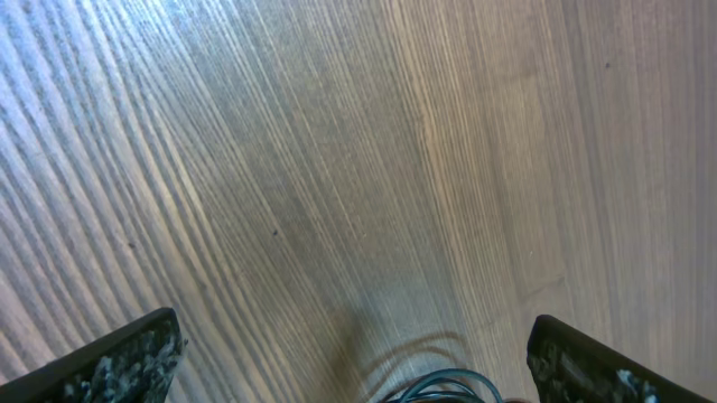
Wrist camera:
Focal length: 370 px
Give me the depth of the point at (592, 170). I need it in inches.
11.1
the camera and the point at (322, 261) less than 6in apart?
No
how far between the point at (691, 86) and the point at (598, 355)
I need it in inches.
14.5
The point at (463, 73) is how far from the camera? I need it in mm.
216
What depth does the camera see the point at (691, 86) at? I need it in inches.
12.4
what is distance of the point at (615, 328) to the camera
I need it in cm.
34.4
